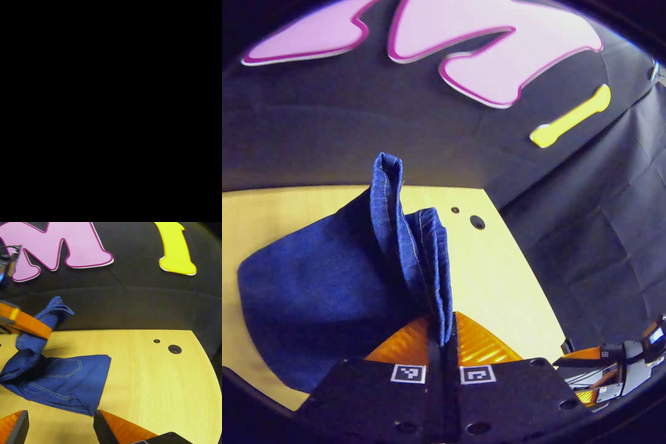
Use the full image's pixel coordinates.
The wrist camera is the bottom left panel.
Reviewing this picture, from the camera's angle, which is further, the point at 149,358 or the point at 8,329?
the point at 149,358

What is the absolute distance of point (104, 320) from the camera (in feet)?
1.885

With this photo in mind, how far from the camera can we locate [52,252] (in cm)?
35.3

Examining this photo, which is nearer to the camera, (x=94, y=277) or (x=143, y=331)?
(x=94, y=277)

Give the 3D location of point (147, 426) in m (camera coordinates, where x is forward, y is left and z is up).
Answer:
(0.265, -0.115, -0.237)

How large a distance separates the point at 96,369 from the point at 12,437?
0.373 m

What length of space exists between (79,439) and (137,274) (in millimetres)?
541

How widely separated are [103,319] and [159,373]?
0.313 m

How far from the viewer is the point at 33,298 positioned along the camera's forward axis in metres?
0.476

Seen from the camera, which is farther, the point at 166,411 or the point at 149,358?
the point at 149,358

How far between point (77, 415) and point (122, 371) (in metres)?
0.203

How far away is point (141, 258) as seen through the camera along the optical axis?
38.3cm

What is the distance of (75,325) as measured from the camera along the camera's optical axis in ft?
1.942

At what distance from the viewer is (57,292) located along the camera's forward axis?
0.467 meters

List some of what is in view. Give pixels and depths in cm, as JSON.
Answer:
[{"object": "wooden table", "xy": [162, 388], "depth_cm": 36.7}]

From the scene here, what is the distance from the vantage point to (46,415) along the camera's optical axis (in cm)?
28.1

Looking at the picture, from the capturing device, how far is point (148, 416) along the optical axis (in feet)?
0.957

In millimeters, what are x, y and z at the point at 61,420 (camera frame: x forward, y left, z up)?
(273, 104, -247)
